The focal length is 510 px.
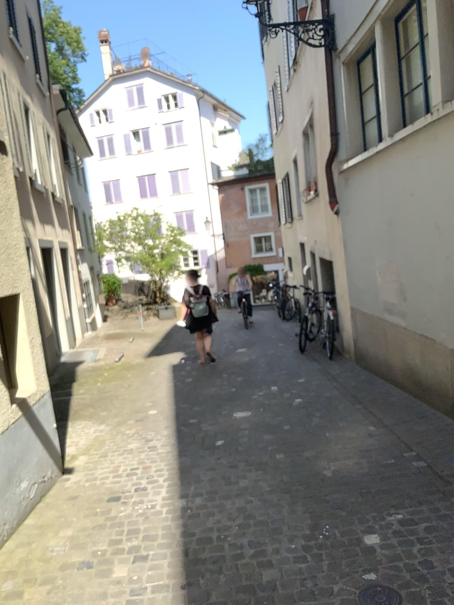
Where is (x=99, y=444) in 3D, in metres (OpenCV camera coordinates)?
(-1.20, 1.35, 4.76)

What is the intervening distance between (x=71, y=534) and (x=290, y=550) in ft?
4.45

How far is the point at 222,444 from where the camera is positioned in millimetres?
4426

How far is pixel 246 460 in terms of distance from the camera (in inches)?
156

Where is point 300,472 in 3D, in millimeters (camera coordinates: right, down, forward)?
(517, 1229, 3631)

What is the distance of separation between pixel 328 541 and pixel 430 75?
355 cm

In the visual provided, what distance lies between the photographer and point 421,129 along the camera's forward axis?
4.25m

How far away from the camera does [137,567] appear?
2.67 m

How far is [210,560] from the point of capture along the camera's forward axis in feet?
8.74

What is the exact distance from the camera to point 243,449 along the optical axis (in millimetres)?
4246

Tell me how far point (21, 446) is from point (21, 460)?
95 mm

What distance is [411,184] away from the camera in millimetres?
4484

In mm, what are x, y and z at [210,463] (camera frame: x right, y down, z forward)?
(-137, 1281, 4004)

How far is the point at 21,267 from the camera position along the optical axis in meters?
3.84

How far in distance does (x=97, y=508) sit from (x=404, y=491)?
79.0 inches

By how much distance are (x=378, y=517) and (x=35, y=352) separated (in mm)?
2834

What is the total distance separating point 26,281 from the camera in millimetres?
3912
